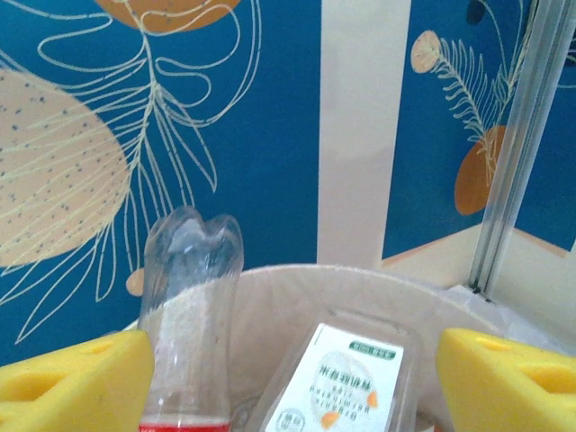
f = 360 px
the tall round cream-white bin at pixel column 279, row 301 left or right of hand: left
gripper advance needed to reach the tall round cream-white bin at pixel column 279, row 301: 157 mm
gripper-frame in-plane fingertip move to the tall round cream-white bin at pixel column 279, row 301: left by 10 mm / down by 114 mm
